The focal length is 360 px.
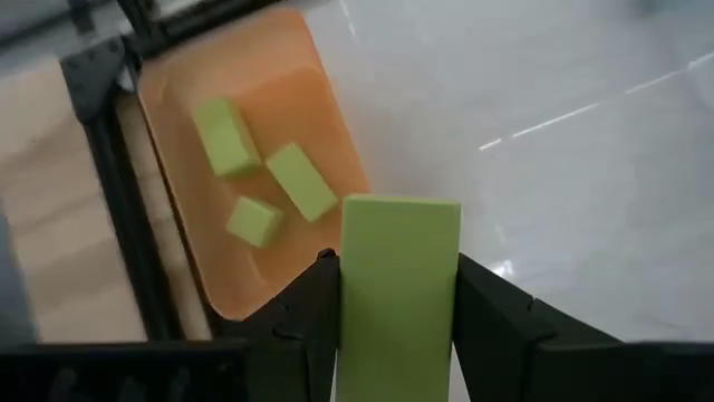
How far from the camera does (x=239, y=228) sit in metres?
0.273

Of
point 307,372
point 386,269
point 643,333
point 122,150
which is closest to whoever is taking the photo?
point 307,372

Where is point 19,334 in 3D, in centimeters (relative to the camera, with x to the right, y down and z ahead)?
(-32.6, 12.4, 34.2)

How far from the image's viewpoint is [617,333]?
271 mm

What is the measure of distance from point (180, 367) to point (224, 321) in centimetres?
29.2

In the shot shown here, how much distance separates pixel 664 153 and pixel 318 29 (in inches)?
11.50

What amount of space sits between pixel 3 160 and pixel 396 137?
14.54 inches

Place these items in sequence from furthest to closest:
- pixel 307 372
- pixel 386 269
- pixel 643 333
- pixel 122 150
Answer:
pixel 122 150, pixel 643 333, pixel 386 269, pixel 307 372

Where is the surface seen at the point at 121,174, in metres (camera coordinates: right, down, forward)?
(-0.205, -0.025, 0.307)

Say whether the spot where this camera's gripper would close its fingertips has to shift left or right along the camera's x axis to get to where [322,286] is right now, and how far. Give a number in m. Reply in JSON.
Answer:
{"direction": "left", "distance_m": 0.018}

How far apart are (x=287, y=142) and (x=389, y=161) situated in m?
0.089

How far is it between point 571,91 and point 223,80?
275 mm

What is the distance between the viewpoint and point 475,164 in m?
0.288

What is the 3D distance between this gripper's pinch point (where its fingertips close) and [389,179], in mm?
191

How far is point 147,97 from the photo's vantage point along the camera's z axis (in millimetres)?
255

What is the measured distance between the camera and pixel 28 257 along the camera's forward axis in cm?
33.1

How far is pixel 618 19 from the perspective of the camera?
0.917 feet

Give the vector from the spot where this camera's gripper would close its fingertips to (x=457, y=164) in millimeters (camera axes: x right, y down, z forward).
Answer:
(68, -51, 180)

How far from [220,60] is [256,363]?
0.887 feet

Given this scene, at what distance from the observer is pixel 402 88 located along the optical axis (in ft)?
0.977

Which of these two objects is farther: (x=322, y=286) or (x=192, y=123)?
(x=192, y=123)

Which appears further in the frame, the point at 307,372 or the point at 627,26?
the point at 627,26

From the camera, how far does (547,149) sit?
282 mm

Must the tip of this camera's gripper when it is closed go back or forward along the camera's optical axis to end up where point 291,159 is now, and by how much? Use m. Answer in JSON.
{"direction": "forward", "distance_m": 0.175}

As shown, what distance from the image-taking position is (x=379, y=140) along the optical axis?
29.8 cm

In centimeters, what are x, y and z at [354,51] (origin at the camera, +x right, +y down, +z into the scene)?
(-0.5, -12.8, 30.4)

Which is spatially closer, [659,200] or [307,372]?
[307,372]
